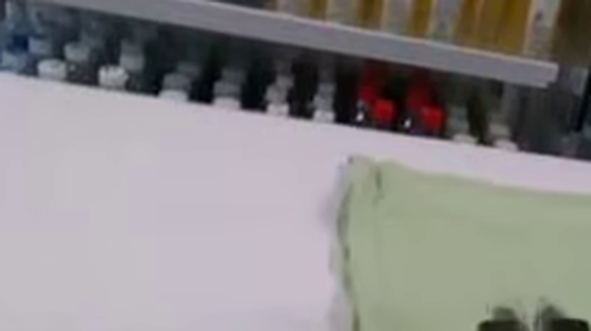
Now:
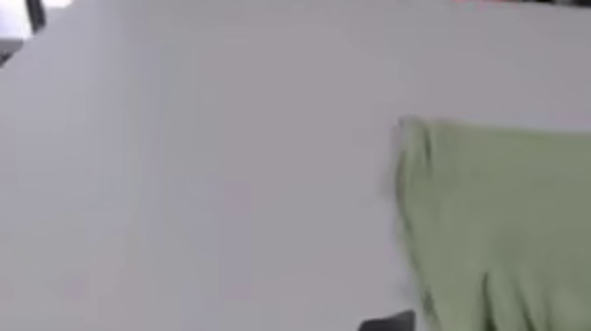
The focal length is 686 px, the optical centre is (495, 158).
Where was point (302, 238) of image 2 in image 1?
out of view
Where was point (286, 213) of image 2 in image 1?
out of view
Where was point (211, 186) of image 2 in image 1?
out of view
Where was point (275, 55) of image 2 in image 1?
[91, 213]
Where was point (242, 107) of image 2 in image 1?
out of view
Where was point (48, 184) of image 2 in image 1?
out of view
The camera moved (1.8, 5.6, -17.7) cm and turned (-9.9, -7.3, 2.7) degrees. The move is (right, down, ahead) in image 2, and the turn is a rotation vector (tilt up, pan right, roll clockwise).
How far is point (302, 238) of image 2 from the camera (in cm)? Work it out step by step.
In image 1: out of view, so can't triangulate
Depth by eye ≈ 37.5 cm
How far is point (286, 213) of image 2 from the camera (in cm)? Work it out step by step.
In image 1: out of view, so can't triangulate
Depth by eye ≈ 39.0 cm
